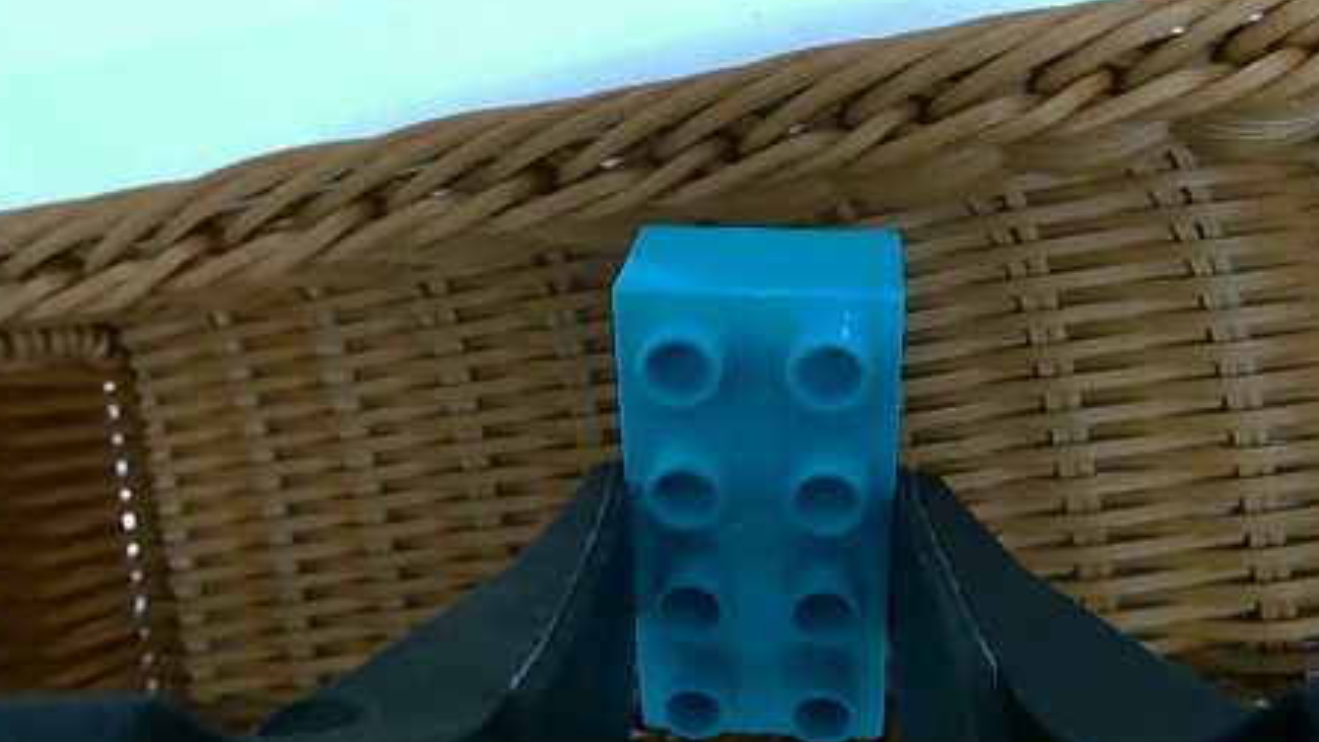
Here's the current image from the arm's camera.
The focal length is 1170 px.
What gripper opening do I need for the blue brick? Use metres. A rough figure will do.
0.03
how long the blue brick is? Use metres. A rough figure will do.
0.06
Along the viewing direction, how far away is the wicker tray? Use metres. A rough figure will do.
0.14
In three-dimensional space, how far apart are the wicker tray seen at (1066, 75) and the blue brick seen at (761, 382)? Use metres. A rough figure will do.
0.05
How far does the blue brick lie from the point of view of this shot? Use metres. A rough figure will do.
0.13
